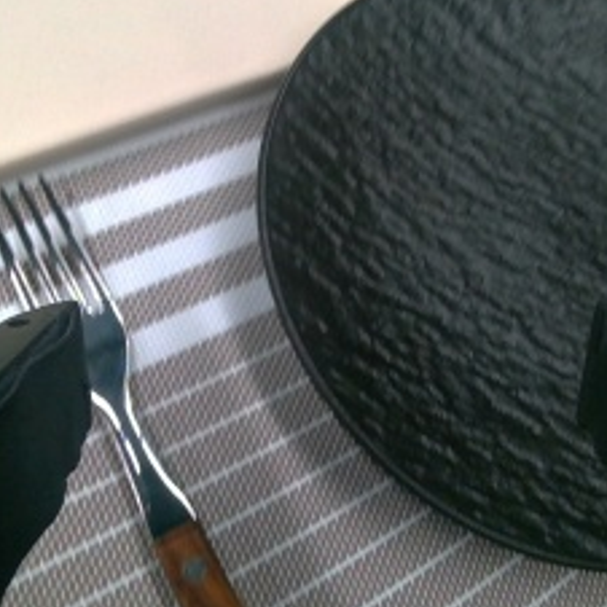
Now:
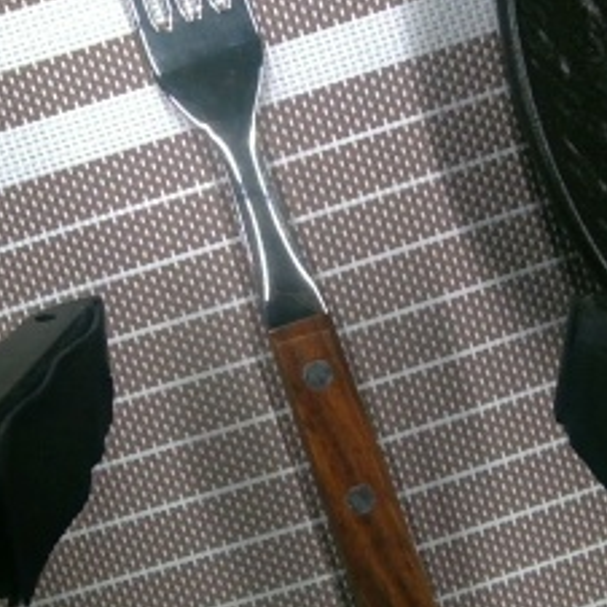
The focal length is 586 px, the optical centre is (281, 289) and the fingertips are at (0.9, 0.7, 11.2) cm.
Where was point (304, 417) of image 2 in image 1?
out of view
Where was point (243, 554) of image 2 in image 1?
out of view
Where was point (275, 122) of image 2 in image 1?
[141, 384]
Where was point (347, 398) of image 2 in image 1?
[220, 585]
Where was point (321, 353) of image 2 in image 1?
[194, 551]
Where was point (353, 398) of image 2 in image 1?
[225, 585]
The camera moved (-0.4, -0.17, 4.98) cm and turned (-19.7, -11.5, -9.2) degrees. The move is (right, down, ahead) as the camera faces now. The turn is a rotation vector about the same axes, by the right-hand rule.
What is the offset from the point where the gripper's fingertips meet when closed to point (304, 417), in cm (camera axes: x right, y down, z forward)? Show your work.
Same point in image 1: out of view, so can't triangulate
Depth ≈ 12.1 cm
Right of the camera = (x - centre x) × depth / focal length = (304 - 281) × 12.1 / 586 = 0.5 cm
Down from the camera = (y - centre y) × depth / focal length = (417 - 289) × 12.1 / 586 = 2.6 cm
From the fingertips = (right, down, depth) - fingertips = (0.5, 2.6, 12.1) - (0.9, 0.7, 11.2) = (-0.4, 1.9, 0.9) cm
Would the fingertips close on that exact spot? no
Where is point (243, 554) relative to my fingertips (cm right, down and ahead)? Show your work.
Same point in image 1: out of view, so can't triangulate
Depth ≈ 13.2 cm
Right of the camera = (x - centre x) × depth / focal length = (243 - 281) × 13.2 / 586 = -0.9 cm
Down from the camera = (y - centre y) × depth / focal length = (554 - 289) × 13.2 / 586 = 6.0 cm
From the fingertips = (right, down, depth) - fingertips = (-0.9, 6.0, 13.2) - (0.9, 0.7, 11.2) = (-1.8, 5.3, 2.0) cm
Would the fingertips close on that exact spot? no
